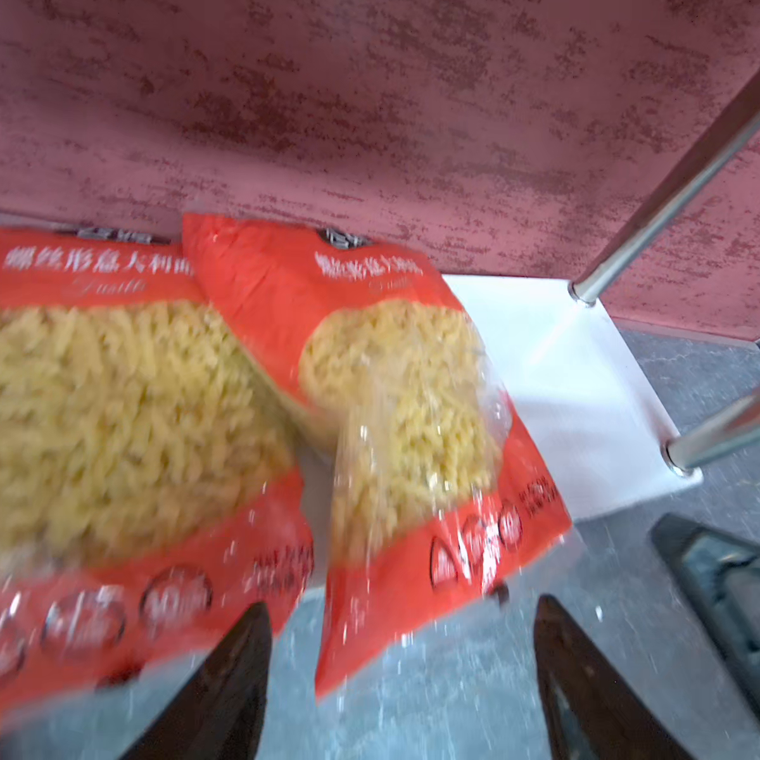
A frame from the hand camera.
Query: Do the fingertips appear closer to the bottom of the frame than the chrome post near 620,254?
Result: Yes.
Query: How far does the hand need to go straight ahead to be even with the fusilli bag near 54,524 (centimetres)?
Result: Around 5.1 cm to go.
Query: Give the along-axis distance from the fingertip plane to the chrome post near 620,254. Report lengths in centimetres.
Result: Roughly 30.7 cm.
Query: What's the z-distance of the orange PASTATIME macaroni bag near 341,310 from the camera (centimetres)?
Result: Around 19.9 cm.
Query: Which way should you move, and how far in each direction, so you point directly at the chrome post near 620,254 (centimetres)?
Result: 19.1 cm to the right and 1.2 cm up in the tool frame.
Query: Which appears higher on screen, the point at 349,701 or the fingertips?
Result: In the photo, the fingertips appear higher than the point at 349,701.
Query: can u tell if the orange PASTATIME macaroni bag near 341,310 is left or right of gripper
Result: That's left.
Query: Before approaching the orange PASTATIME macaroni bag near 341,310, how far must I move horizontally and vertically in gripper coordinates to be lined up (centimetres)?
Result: The in-plane displacement from the gripper axis to the orange PASTATIME macaroni bag near 341,310 amounts to 2.6 cm to the left and 2.5 cm up.
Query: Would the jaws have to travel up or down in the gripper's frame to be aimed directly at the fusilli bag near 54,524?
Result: In the end effector's frame, pointing straight at the fusilli bag near 54,524 requires the gripper to move down.
